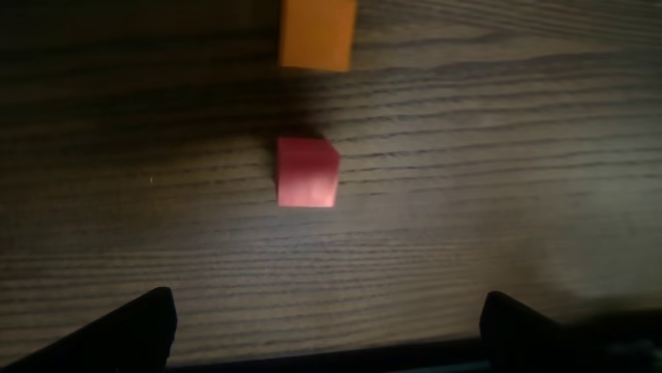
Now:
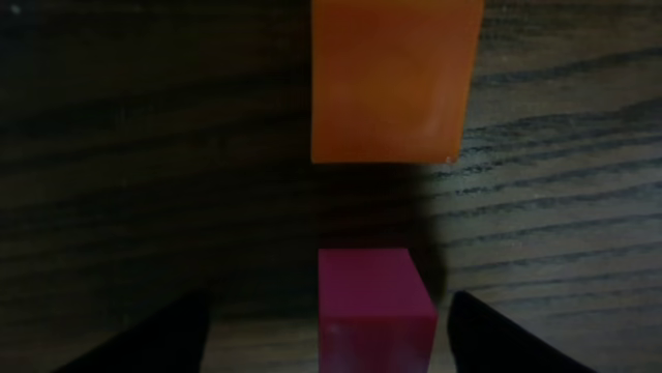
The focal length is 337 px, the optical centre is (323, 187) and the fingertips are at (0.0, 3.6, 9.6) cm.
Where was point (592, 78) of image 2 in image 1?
[419, 50]
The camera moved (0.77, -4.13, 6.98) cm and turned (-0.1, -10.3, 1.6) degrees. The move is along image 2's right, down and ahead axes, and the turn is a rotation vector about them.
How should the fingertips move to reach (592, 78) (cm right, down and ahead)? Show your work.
Same point in image 1: (419, 50)
Lens distortion: small
Corrected for the turn = (419, 50) rotated by (0.1, 10.3, -1.6) degrees = (485, 36)
Parallax in x = 485 - 592 = -107 px
Pixels from centre = 485 - 323 = 162 px
Depth = (focal length · move right - pixels from centre · move ahead) / parallax = (337 · 0.77 - 162 · 6.98) / (-107) = (259.49 - 1130.76) / (-107) = -871.27 / (-107) = 8.1 cm
Right of the camera = (x - centre x) · depth / focal length = (592 - 323) · 8.1 / 337 = 6.5 cm
Down from the camera = (y - centre y) · depth / focal length = (78 - 187) · 8.1 / 337 = -2.6 cm
From the fingertips = (right, down, depth) - fingertips = (6.5, -2.6, 8.1) - (0.0, 3.6, 9.6) = (6.5, -6.2, -1.5) cm
Between the fingers? no
